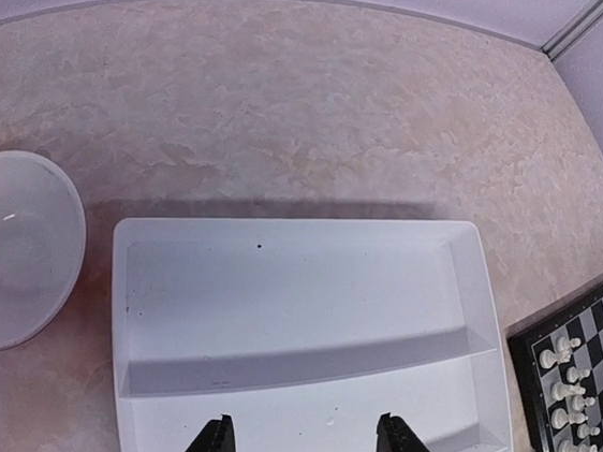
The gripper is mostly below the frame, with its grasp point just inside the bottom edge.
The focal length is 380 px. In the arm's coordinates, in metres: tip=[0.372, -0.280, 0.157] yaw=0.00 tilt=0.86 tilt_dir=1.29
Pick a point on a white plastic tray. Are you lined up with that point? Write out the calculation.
White plastic tray: pixel (305, 330)
Spot straight below the gripper: (235, 406)
Error right in the picture: about 0.047 m
Error up in the picture: about 0.052 m
Picture right, in the arm's axes = (cos(yaw), sin(yaw)) = (cos(0.00), sin(0.00)) = (1.000, 0.000)
Picture up, in the arm's axes = (-sin(yaw), cos(yaw)) = (0.000, 1.000)
Move = error right * picture right + error up * picture up = 0.047 * (1.000, 0.000) + 0.052 * (0.000, 1.000) = (0.047, 0.052) m
Goal = tip + move = (0.372, -0.280) + (0.047, 0.052) = (0.419, -0.228) m
Distance to move = sqrt(0.047^2 + 0.052^2) = 0.070 m
Lined up (within 0.02 m)? 0.070 >= 0.02, so no
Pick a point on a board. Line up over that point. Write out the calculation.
Board: pixel (596, 317)
Spot straight below the gripper: (235, 406)
Error right in the picture: about 0.390 m
Error up in the picture: about 0.052 m
Picture right, in the arm's axes = (cos(yaw), sin(yaw)) = (cos(0.00), sin(0.00)) = (1.000, 0.000)
Picture up, in the arm's axes = (-sin(yaw), cos(yaw)) = (0.000, 1.000)
Move = error right * picture right + error up * picture up = 0.390 * (1.000, 0.000) + 0.052 * (0.000, 1.000) = (0.390, 0.052) m
Goal = tip + move = (0.372, -0.280) + (0.390, 0.052) = (0.762, -0.228) m
Distance to move = sqrt(0.390^2 + 0.052^2) = 0.393 m
Lined up already (within 0.02 m)? 0.393 >= 0.02, so no
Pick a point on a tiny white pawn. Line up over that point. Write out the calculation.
Tiny white pawn: pixel (574, 375)
Spot straight below the gripper: (235, 406)
Error right in the picture: about 0.317 m
Error up in the picture: about -0.006 m (measured parallel to the ground, though from here the point appears above the landing spot)
Picture right, in the arm's axes = (cos(yaw), sin(yaw)) = (cos(0.00), sin(0.00)) = (1.000, 0.000)
Picture up, in the arm's axes = (-sin(yaw), cos(yaw)) = (0.000, 1.000)
Move = error right * picture right + error up * picture up = 0.317 * (1.000, 0.000) + (-0.006) * (0.000, 1.000) = (0.317, -0.006) m
Goal = tip + move = (0.372, -0.280) + (0.317, -0.006) = (0.689, -0.286) m
Distance to move = sqrt(0.317^2 + (-0.006)^2) = 0.317 m
Lined up already (within 0.02 m)? 0.317 >= 0.02, so no
